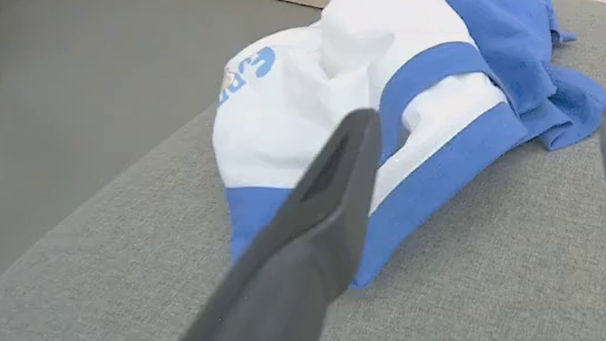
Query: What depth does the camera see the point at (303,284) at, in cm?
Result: 8.1
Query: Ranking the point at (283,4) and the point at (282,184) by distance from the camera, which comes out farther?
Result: point at (283,4)
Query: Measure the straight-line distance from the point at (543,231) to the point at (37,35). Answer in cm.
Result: 143.3
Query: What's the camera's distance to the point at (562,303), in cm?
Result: 23.7
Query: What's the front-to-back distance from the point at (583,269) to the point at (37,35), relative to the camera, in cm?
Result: 121.3
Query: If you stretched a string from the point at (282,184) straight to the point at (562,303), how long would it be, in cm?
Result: 14.9
